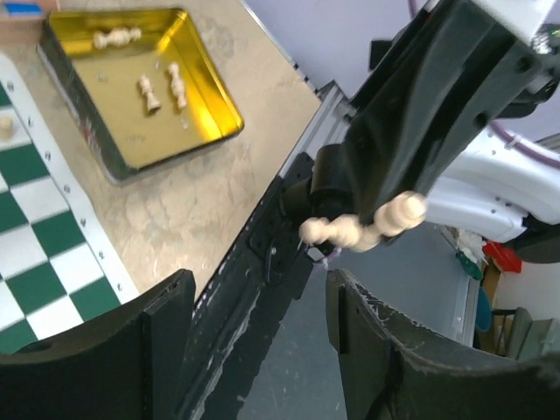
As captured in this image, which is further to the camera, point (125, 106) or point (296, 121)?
point (296, 121)

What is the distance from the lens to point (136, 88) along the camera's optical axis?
0.45 m

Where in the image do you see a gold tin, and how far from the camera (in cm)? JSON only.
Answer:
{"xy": [179, 131], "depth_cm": 47.2}

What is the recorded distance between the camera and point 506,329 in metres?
2.11

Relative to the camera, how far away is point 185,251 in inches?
17.33

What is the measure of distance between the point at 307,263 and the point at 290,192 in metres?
0.11

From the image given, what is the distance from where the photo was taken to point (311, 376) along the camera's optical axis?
50.5 cm

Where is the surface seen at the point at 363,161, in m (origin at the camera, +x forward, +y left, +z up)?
(0.221, -0.049, 0.028)

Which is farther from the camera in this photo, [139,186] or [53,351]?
[139,186]

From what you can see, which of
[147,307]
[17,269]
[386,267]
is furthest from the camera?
[386,267]

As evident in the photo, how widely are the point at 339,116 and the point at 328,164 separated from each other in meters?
0.29

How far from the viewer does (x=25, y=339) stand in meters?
0.32

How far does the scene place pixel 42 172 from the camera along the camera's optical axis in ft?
1.19

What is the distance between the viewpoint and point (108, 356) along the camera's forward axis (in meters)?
0.07

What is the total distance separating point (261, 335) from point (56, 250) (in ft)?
0.82

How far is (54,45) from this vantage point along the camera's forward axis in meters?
0.36

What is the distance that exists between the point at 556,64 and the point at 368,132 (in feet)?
0.49

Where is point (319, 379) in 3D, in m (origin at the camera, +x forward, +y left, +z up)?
(0.511, -0.055, -0.232)
